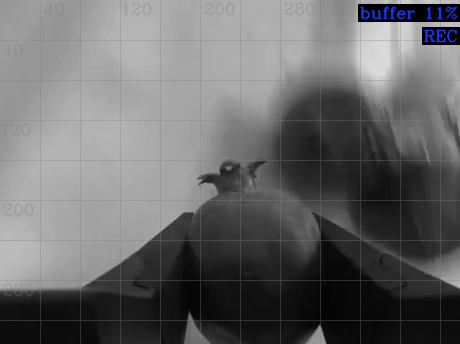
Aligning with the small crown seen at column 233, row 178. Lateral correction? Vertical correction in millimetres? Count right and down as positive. -7, -21
